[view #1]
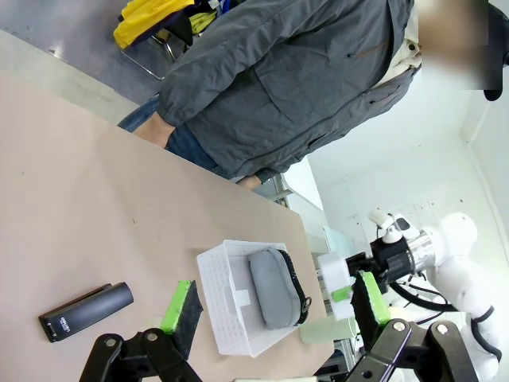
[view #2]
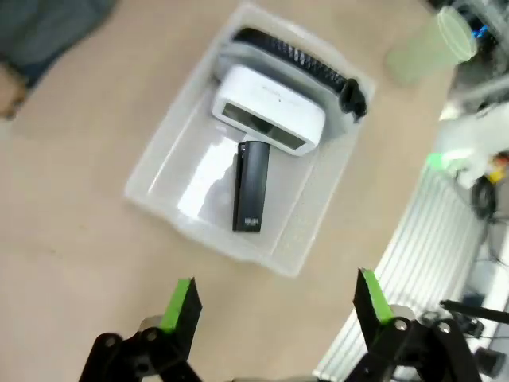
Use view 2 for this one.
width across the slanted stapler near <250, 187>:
3.9 cm
